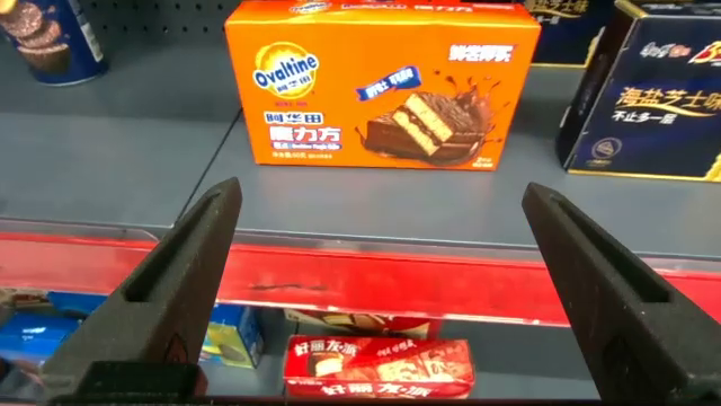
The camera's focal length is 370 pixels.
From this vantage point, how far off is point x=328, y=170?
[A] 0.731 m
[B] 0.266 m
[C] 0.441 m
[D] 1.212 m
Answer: B
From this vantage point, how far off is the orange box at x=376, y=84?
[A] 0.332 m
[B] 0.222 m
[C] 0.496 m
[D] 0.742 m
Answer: B
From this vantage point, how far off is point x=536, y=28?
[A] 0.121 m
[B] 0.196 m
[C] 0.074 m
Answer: B
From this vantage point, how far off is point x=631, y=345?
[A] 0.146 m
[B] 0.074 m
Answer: B
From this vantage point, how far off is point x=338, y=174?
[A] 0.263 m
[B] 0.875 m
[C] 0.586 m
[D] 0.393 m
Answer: A
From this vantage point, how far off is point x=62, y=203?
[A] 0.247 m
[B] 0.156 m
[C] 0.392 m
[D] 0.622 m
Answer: A
